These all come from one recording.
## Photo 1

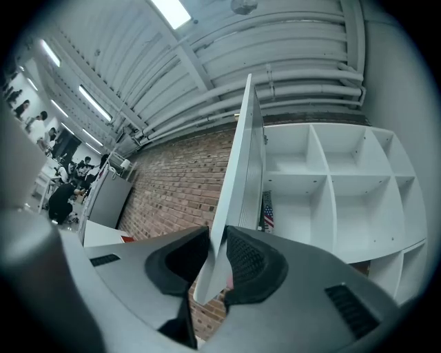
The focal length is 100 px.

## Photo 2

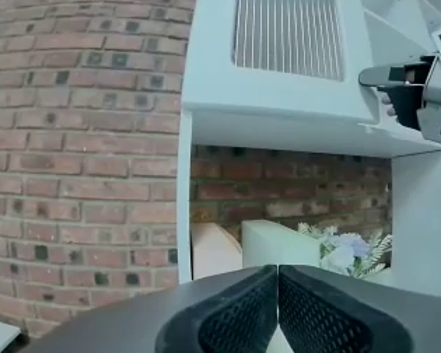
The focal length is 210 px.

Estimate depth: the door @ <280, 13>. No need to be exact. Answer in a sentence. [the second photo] The door @ <280, 13> lies at roughly 29 centimetres from the camera.
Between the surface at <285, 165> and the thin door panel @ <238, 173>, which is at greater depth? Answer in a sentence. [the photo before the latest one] Looking at the surface at <285, 165> and the thin door panel @ <238, 173>, the one further back is the surface at <285, 165>.
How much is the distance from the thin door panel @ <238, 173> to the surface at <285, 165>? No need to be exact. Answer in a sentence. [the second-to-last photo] The Euclidean distance from the thin door panel @ <238, 173> to the surface at <285, 165> measures 64 centimetres.
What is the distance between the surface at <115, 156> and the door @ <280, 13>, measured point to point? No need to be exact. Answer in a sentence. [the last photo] In the real scene, the surface at <115, 156> and the door @ <280, 13> are separated by 50 centimetres, point to point.
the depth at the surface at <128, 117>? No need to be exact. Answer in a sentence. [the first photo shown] The camera sees the surface at <128, 117> at a depth of 175 centimetres.
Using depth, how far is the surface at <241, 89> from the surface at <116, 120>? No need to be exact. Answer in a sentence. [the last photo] The real-world distance between the surface at <241, 89> and the surface at <116, 120> is approximately 41 centimetres.
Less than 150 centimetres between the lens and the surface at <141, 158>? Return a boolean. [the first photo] false
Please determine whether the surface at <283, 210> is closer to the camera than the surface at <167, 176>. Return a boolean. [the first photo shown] true
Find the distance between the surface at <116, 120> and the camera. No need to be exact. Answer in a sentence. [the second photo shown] Seen from the camera, the surface at <116, 120> lies at a depth of 55 centimetres.
